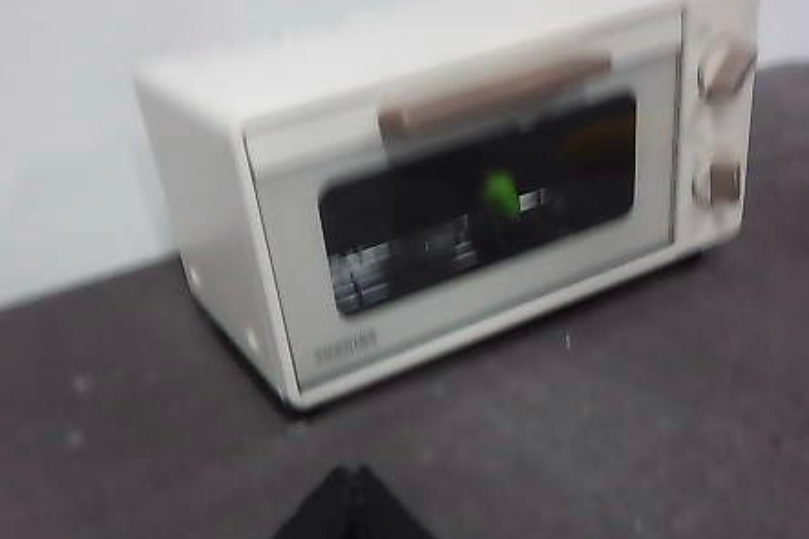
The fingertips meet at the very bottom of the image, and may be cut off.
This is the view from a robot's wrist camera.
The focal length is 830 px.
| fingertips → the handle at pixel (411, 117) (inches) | 13 |
